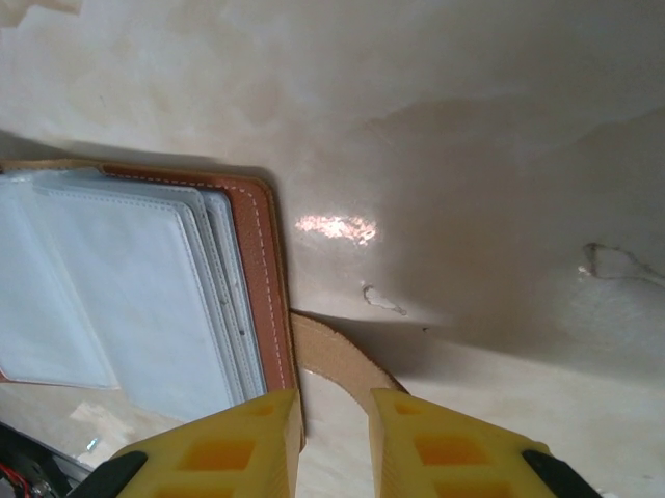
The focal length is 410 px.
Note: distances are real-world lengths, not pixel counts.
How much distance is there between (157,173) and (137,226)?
0.016 m

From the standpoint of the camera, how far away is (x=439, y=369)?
11.0 centimetres

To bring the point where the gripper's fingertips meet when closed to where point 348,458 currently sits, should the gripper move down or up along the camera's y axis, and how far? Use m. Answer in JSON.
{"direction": "down", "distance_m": 0.039}

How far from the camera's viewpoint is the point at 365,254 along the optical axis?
0.333 ft

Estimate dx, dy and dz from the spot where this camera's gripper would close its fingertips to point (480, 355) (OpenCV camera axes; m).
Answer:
(0.036, -0.010, 0.009)

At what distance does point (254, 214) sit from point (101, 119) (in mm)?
56

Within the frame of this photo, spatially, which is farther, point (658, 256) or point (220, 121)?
point (220, 121)

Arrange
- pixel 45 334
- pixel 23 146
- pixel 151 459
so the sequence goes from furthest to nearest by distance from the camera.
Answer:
pixel 45 334, pixel 23 146, pixel 151 459

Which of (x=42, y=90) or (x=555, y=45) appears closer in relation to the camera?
(x=555, y=45)

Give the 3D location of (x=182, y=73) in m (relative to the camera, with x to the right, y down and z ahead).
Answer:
(-0.036, -0.044, 0.098)

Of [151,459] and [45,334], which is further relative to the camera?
[45,334]

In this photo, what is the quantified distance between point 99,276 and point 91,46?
68mm

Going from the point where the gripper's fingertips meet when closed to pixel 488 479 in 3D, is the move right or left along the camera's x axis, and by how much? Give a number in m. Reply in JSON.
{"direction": "right", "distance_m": 0.021}

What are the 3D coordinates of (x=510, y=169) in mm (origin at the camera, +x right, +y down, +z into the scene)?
(34, -16, 78)

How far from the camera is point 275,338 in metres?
0.123

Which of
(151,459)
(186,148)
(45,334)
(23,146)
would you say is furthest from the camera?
(45,334)

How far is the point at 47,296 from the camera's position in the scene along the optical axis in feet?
0.495

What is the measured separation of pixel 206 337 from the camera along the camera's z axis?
127mm

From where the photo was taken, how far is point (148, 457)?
0.203 feet

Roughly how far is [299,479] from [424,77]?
0.162 meters

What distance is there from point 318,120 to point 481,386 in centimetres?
7.9

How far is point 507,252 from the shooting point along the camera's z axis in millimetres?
86

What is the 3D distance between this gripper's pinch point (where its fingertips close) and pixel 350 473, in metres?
0.075

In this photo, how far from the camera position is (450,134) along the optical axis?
0.261ft

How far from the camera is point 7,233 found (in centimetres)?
13.8

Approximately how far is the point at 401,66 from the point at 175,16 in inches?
2.12

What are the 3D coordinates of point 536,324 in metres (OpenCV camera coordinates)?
(0.046, 0.016, 0.092)
